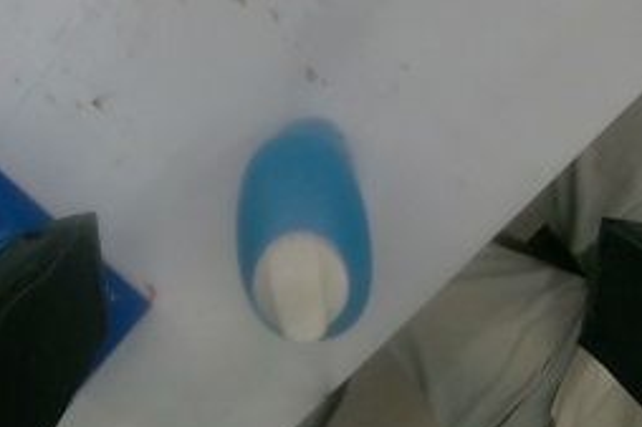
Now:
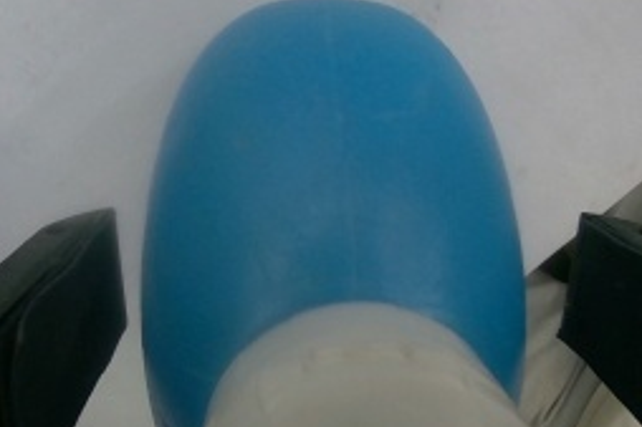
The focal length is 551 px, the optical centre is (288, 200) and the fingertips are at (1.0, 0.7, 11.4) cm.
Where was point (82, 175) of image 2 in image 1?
[189, 209]
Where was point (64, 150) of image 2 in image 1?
[178, 195]
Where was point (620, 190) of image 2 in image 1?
[532, 192]
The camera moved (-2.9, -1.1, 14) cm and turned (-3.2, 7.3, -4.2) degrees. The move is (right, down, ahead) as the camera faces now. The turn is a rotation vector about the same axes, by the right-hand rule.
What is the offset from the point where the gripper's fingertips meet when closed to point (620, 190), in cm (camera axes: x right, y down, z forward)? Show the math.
Same point in image 1: (532, 192)
Lens distortion: small
With the camera's turn undone = (532, 192) rotated by (3.2, -7.3, 4.2) degrees = (453, 177)
Disparity in x = 453 - 620 = -167 px
Pixels from centre = 453 - 288 = 165 px
Depth = (focal length * move right - pixels from centre * move ahead) / disparity = (551 * (-2.9) - 165 * 14) / (-167) = (-1597.9 - 2310) / (-167) = -3907.9 / (-167) = 23.4 cm
Right of the camera = (x - centre x) * depth / focal length = (620 - 288) * 23.4 / 551 = 14.1 cm
Down from the camera = (y - centre y) * depth / focal length = (190 - 200) * 23.4 / 551 = -0.4 cm
Offset = (right, down, depth) - fingertips = (14.1, -0.4, 23.4) - (1.0, 0.7, 11.4) = (13.1, -1.1, 12.0) cm
Would the fingertips close on that exact spot? no
